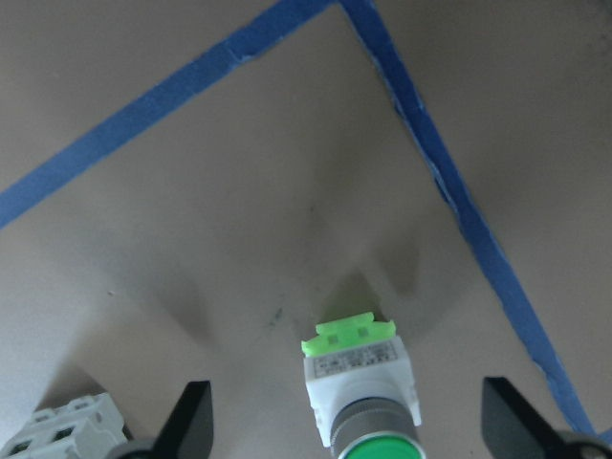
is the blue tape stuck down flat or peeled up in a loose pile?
stuck down flat
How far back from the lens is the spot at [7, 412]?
18.3 centimeters.
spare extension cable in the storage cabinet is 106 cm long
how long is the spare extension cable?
106 cm
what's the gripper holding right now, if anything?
Nothing, the dark fingertips are apart with no object gripped between them.
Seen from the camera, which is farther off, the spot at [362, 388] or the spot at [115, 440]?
The spot at [115, 440].
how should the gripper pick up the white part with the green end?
grip the white body by its sides, gently
